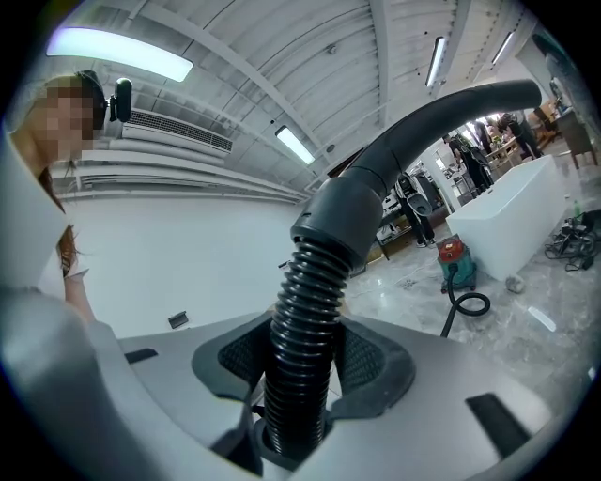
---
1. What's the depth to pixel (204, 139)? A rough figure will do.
~1.2 meters.
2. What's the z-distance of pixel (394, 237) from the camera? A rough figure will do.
~2.9 meters.
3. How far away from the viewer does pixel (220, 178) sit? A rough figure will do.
~1.8 meters.
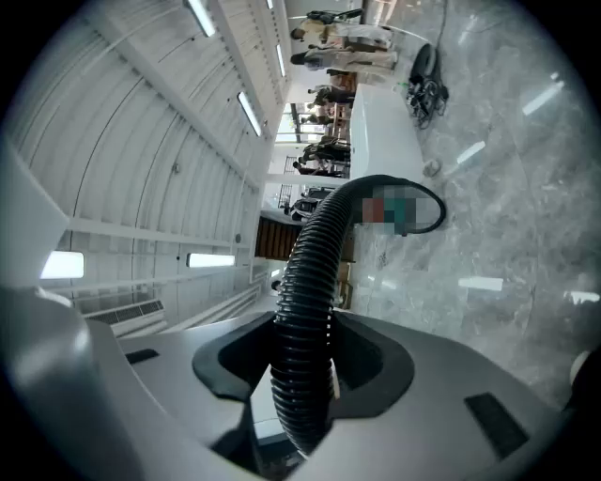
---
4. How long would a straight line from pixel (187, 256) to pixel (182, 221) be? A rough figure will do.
~0.6 meters.
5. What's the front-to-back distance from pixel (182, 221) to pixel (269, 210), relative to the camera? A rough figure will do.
~2.3 meters.
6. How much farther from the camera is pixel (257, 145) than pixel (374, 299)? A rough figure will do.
~1.6 meters.
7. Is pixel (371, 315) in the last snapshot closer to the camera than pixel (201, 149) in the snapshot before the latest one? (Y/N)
N.
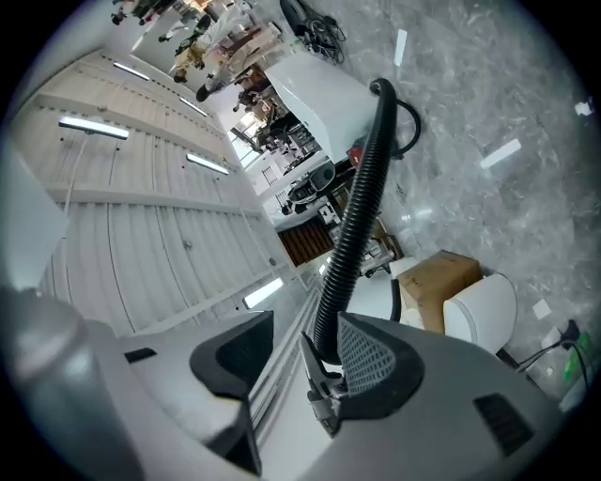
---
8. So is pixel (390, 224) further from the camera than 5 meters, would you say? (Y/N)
N.
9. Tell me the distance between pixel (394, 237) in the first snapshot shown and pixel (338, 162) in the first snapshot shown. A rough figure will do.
~2.3 meters.
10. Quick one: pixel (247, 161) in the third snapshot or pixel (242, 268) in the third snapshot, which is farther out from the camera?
Pixel (247, 161) in the third snapshot.
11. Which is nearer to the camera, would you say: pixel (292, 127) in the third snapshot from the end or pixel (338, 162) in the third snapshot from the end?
Pixel (292, 127) in the third snapshot from the end.
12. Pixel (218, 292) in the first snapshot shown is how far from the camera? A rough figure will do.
~1.4 meters.
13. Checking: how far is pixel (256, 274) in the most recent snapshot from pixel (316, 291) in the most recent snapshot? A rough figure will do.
~2.2 meters.
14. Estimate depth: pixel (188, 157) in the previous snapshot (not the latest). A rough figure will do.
~1.6 meters.
